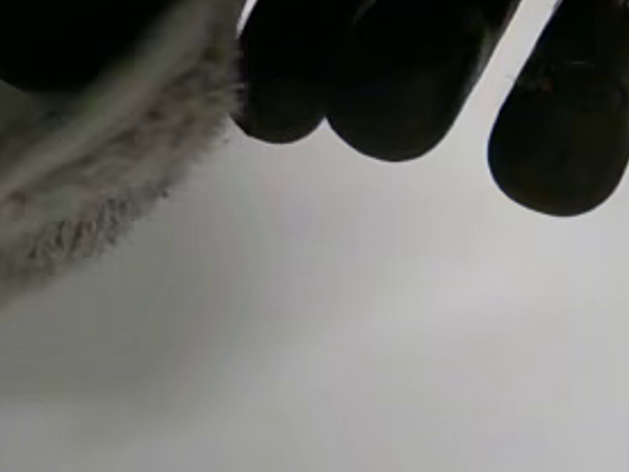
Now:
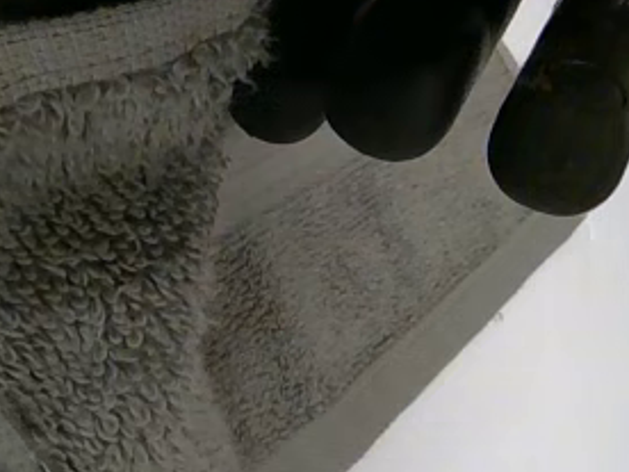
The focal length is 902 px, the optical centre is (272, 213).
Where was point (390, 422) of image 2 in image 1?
out of view
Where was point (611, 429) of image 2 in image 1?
out of view
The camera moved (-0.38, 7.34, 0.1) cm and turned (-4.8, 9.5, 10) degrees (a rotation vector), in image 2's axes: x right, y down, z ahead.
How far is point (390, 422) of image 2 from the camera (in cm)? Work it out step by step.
Same point in image 1: out of view, so can't triangulate
Estimated depth ~ 26.4 cm
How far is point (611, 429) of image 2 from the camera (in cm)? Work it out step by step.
Same point in image 1: out of view, so can't triangulate
Estimated depth ~ 33.9 cm
